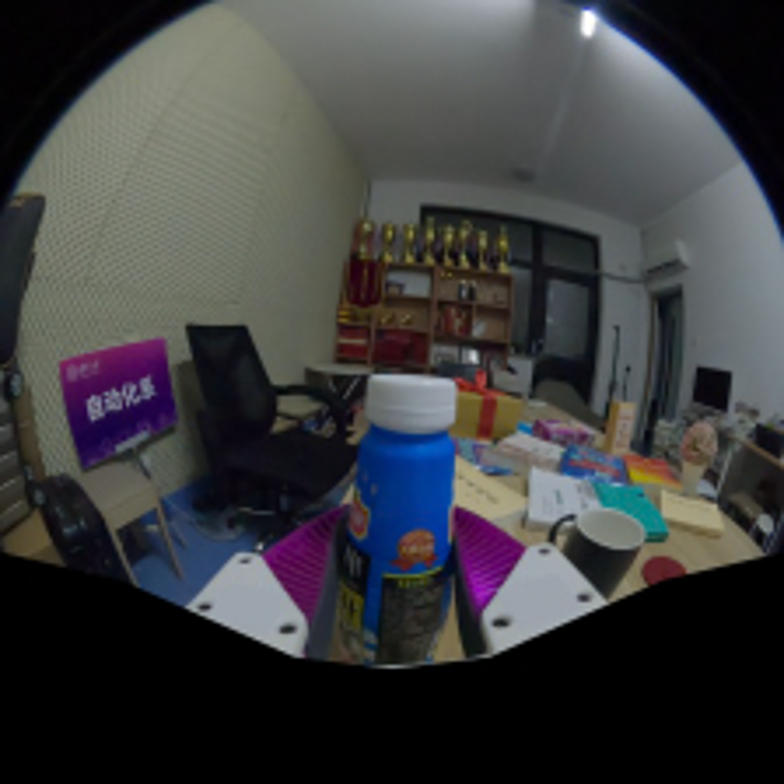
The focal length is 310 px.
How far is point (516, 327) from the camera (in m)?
3.342
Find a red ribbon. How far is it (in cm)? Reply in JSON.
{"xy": [481, 386], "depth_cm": 83.1}
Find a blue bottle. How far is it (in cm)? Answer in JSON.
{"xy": [397, 582], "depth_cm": 9.8}
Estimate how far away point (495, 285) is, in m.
3.110
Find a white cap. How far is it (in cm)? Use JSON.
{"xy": [400, 404], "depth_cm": 9.8}
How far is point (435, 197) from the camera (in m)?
3.176
